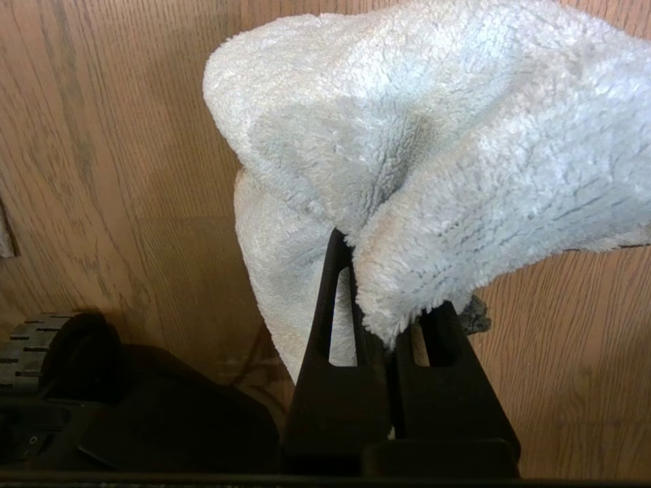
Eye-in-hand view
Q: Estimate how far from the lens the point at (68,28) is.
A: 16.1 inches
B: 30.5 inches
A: A
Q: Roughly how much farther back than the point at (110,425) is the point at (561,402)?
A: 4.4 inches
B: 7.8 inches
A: B
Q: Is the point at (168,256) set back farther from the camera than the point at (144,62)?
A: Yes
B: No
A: A
